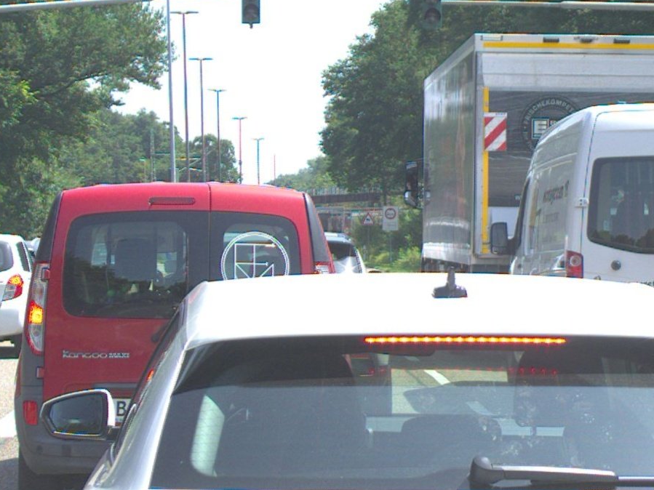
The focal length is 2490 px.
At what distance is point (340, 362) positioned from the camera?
4832 mm

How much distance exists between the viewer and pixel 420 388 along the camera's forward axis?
456 centimetres

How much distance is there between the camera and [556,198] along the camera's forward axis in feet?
78.9

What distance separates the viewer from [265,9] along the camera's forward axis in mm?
47376

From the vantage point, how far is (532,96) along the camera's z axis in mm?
28907
